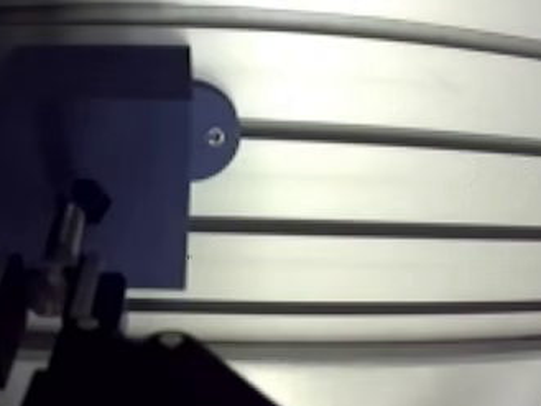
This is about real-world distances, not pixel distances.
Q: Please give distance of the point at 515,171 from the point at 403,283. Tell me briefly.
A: Roughly 8.4 centimetres.
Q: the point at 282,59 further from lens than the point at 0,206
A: Yep
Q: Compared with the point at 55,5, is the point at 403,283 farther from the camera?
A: Yep
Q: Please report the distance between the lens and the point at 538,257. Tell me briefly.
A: Approximately 33.7 centimetres.
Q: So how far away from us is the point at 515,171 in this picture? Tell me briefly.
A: Approximately 30.8 centimetres.
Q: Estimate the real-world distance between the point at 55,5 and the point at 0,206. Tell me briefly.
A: Close to 9.1 centimetres.
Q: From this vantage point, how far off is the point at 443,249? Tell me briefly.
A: Somewhere near 32.6 centimetres.
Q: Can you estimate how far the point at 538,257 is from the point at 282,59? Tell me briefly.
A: roughly 18.8 centimetres
